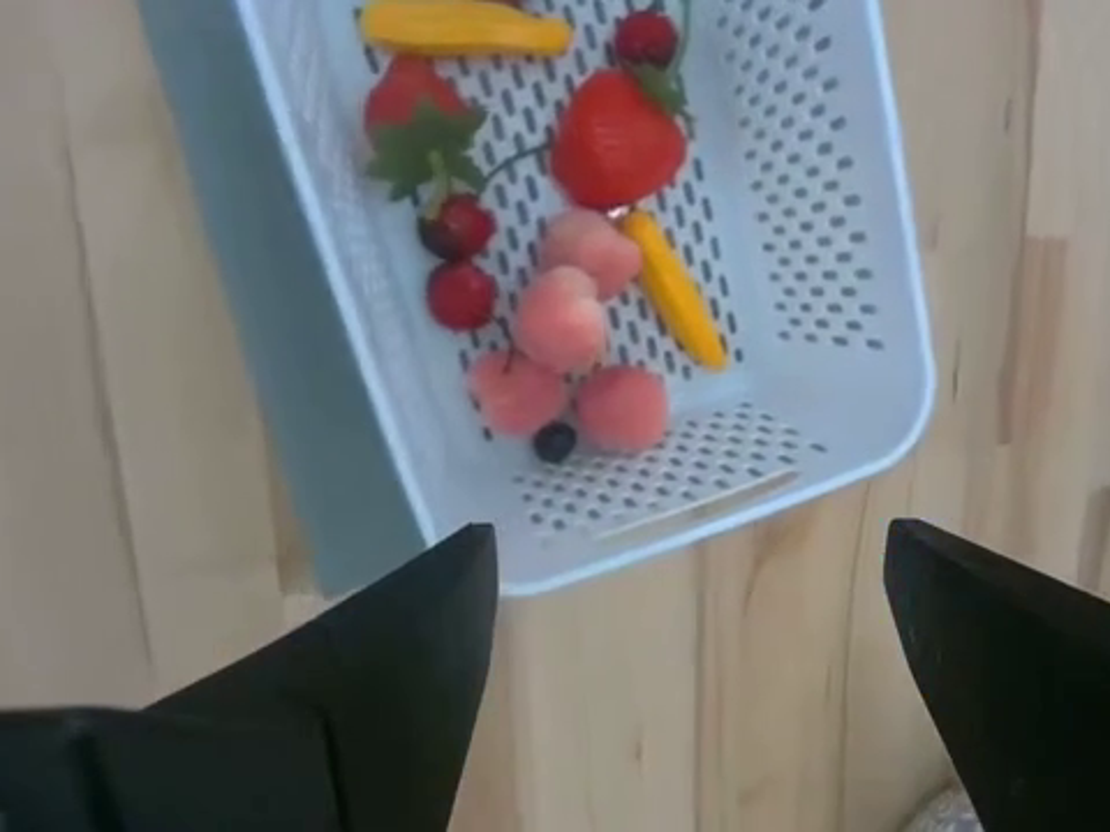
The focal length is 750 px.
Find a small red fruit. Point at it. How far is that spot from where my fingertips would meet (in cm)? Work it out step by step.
Where the fingertips would meet: at (695, 547), depth ≈ 10.9 cm
Small red fruit: at (463, 287), depth ≈ 24.3 cm
Ahead = object depth - fingertip depth = 24.3 - 10.9 = 13.4 cm
Right of the fingertips ≈ -6.2 cm
Down from the fingertips ≈ -6.1 cm
Total distance = √(ahead² + right² + down²) = √(13.4² + (-6.2)² + (-6.1)²) = 16.0 cm
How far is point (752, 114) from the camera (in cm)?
25.1
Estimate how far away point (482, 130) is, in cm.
24.8
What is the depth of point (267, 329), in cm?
24.5
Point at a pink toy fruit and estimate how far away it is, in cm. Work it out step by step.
Pixel: (623, 407)
Edge pixels: (576, 409), (667, 409)
Size in pixels = 667 - 576 = 91 px
Real size ≈ 3.1 cm
Depth = focal length × real size / size in pixels = 750 × 3.1 / 91 = 25.5 cm
